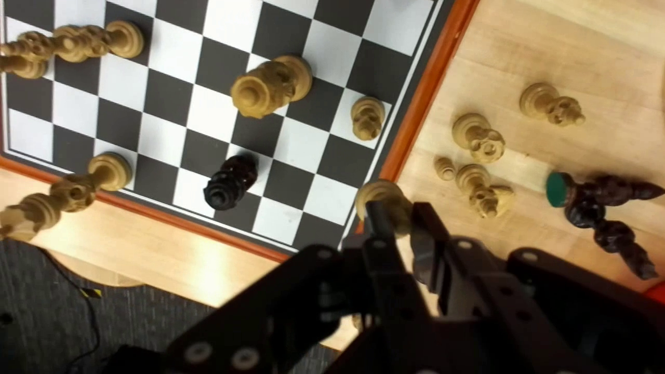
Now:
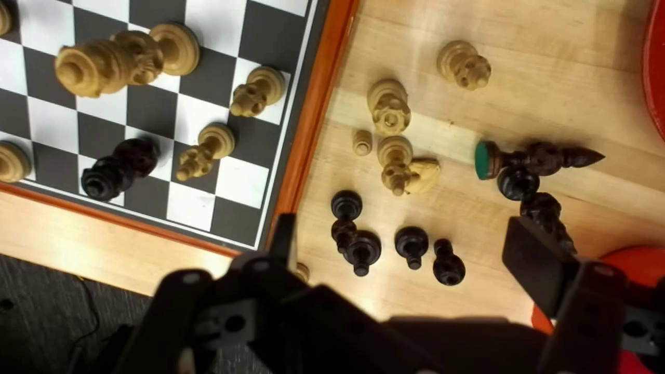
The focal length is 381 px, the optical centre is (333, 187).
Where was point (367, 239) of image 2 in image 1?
hidden
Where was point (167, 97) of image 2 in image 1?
[273, 119]
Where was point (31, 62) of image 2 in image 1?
[154, 82]
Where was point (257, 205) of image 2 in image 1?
[342, 222]
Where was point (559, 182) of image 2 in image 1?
[622, 212]
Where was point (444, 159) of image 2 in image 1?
[517, 187]
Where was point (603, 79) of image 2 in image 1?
out of view
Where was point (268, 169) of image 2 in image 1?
[356, 189]
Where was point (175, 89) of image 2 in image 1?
[283, 113]
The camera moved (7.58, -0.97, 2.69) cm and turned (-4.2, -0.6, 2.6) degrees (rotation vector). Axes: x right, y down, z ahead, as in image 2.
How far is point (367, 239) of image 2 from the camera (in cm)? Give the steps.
In image 1: hidden, so can't triangulate
Depth ≈ 33.7 cm
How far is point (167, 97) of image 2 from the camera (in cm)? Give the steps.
In image 1: (273, 119)
Lens distortion: small
With the camera's turn undone = (273, 119) rotated by (4.2, 0.6, -2.6) degrees = (272, 93)
Disparity in x = 272 − 167 = 105 px
Pixels from centre = 272 − 333 = -61 px
Depth = (focal length × move right − pixels from centre × move ahead) / disparity = (381 × 7.58 − (-61) × 2.69) / 105 = (2887.98 − (-164.09)) / 105 = 3052.07 / 105 = 29.1 cm
